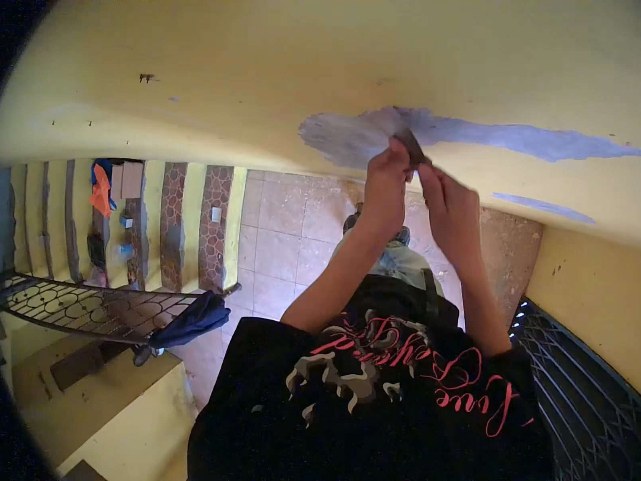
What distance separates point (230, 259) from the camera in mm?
2004

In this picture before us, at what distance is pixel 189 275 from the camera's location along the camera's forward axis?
6.506 ft

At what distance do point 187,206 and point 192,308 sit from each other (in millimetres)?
778

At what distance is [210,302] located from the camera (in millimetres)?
1596

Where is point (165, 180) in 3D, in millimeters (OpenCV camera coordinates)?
(-1325, -486, 1739)

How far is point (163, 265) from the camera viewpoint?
6.135 ft

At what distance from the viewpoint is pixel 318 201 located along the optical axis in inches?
74.79

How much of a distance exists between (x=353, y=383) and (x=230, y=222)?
6.313ft

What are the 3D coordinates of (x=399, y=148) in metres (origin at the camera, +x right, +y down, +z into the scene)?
(0.088, -0.106, 0.258)

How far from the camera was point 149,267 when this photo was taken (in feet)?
5.857

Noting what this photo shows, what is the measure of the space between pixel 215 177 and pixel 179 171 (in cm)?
32.1

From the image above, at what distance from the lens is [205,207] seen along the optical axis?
1.900 m

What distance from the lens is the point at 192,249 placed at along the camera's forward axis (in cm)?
194.8

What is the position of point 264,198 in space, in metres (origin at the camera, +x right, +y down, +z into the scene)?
(-0.465, -0.347, 1.988)

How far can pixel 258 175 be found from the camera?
1988mm

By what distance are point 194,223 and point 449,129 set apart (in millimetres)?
2041
